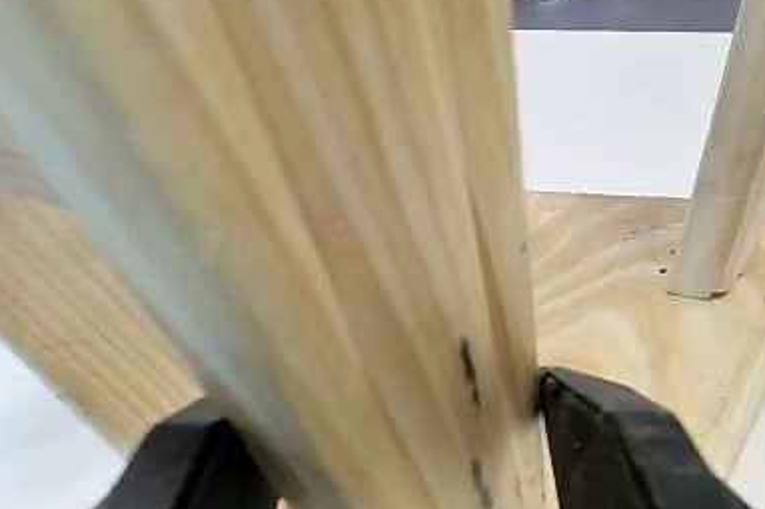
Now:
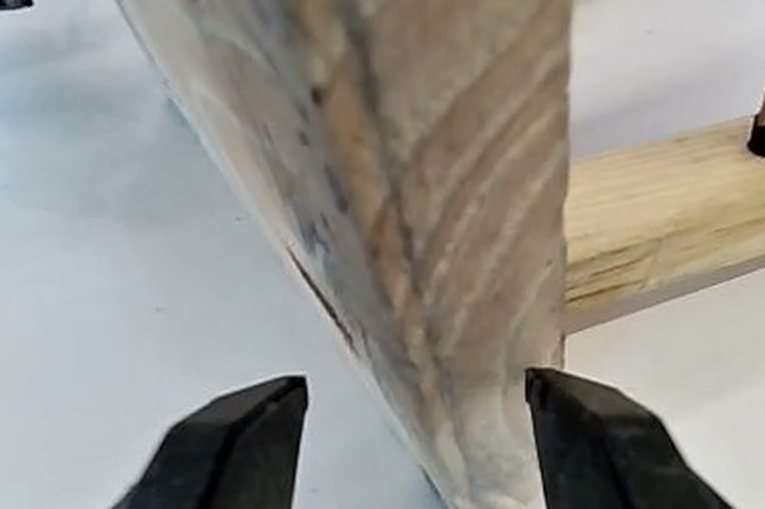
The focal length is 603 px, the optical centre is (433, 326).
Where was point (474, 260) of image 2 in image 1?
moved
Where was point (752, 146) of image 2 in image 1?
moved
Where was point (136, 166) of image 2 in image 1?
hidden
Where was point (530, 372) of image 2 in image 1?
on the gripper
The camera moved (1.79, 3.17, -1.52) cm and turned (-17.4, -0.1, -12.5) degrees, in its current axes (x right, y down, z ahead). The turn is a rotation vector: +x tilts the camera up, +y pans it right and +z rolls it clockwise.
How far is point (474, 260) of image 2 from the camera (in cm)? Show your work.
In image 1: it moved, so can't triangulate
Depth by eye ≈ 7.8 cm
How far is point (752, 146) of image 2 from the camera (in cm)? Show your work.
In image 1: it moved, so can't triangulate
Depth by eye ≈ 16.8 cm
